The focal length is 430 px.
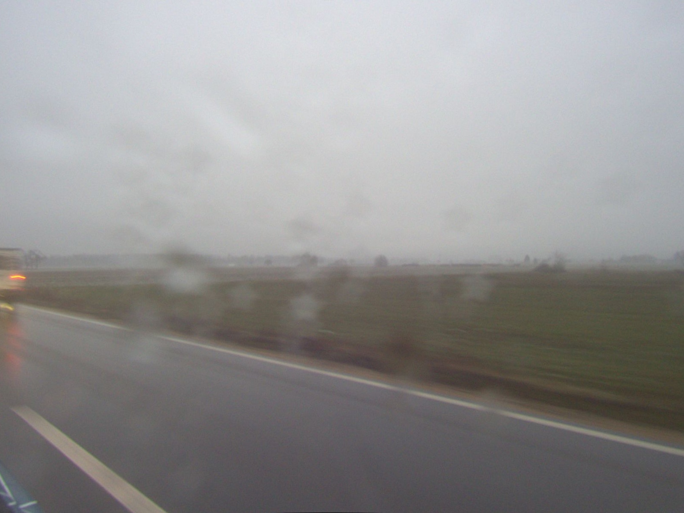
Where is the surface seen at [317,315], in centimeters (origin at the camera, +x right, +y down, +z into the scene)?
(-120, 280, 2069)

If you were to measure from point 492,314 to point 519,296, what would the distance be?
13.1 metres

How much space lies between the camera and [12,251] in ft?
41.7

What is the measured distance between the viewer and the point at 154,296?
34857 mm

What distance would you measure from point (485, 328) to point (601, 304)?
13488 millimetres

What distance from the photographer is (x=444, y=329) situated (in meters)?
16.4

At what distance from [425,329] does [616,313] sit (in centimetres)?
1126

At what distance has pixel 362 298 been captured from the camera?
99.7ft

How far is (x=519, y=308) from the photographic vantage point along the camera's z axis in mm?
23252

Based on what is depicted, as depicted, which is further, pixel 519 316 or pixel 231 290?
pixel 231 290

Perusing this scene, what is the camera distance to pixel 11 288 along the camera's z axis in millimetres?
12682

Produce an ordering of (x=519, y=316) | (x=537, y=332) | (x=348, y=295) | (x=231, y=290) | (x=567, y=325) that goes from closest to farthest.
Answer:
(x=537, y=332) → (x=567, y=325) → (x=519, y=316) → (x=348, y=295) → (x=231, y=290)

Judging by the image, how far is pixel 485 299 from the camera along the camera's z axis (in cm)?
2984

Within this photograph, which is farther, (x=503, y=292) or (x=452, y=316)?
(x=503, y=292)

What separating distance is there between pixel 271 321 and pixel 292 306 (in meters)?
6.38

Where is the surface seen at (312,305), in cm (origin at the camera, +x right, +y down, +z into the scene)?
(-178, 287, 2586)

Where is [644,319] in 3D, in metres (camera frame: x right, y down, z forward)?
(13.16, 2.65, 18.95)

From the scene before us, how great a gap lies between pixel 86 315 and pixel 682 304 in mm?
30710

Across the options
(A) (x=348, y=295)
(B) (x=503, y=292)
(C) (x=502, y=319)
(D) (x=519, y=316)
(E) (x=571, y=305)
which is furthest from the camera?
(B) (x=503, y=292)

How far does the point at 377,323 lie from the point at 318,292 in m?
22.3

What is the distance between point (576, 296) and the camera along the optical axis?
1259 inches

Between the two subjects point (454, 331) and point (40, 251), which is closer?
point (40, 251)

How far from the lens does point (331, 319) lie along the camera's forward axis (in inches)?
756
